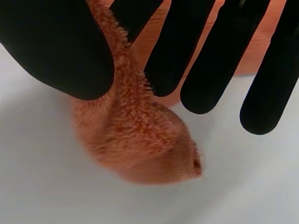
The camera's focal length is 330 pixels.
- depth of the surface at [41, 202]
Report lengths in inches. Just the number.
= 7.4
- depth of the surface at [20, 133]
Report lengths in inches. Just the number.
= 7.6
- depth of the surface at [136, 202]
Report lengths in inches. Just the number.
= 7.9
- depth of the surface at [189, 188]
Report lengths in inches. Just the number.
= 8.4
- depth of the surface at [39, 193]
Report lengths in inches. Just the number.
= 7.4
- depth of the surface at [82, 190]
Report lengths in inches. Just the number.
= 7.7
